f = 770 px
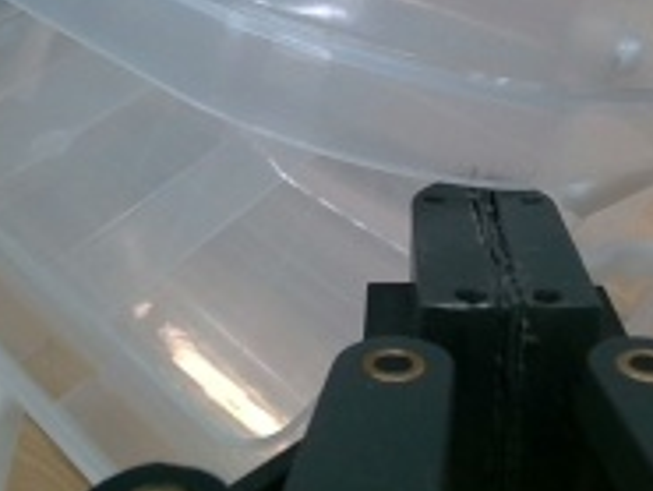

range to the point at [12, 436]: 237 mm
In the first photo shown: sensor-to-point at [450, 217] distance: 108 mm
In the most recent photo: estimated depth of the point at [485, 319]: 81 mm
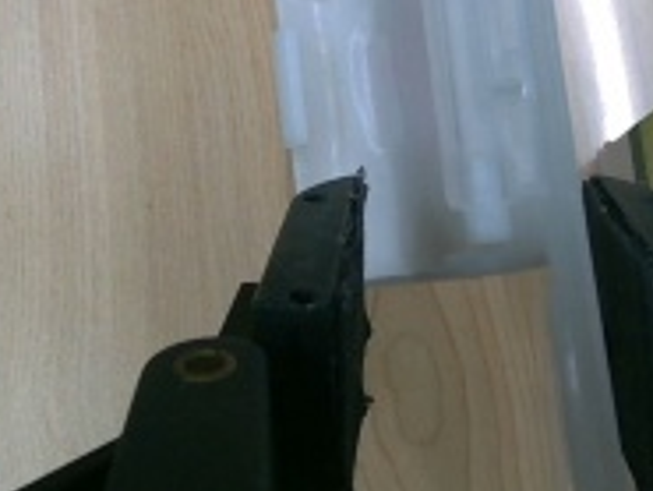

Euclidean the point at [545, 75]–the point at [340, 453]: 44 mm
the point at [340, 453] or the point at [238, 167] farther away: The point at [238, 167]
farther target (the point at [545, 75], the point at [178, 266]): The point at [178, 266]
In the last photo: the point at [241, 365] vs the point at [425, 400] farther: The point at [425, 400]
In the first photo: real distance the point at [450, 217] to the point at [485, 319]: 30 mm
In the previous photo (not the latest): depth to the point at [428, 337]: 82 mm
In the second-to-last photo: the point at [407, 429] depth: 64 mm
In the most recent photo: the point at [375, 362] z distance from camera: 175 mm
